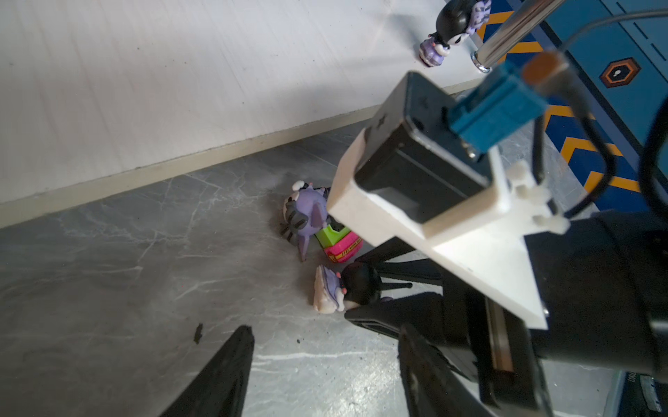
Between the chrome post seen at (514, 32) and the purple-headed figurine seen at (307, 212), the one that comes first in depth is the purple-headed figurine.
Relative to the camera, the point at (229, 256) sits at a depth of 0.168 m.
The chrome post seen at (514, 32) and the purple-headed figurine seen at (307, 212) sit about 0.299 m from each other.
